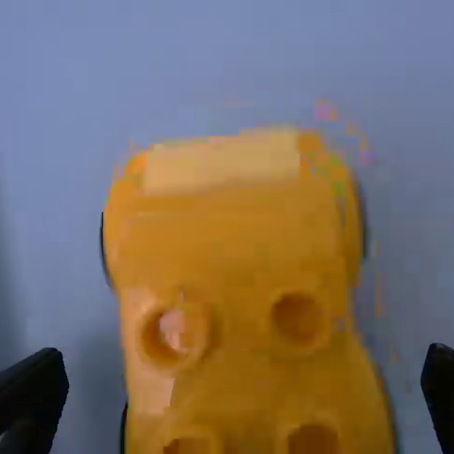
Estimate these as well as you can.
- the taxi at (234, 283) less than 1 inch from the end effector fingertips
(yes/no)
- No
